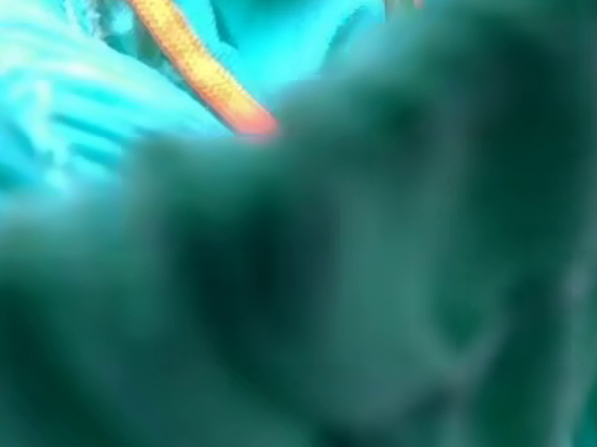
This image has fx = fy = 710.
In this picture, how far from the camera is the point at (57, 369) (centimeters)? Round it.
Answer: Around 9 centimetres
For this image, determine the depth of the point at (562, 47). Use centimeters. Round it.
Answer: Around 8 centimetres
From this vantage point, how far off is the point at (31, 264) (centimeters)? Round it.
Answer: Around 8 centimetres
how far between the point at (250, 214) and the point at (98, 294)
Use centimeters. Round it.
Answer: Around 2 centimetres
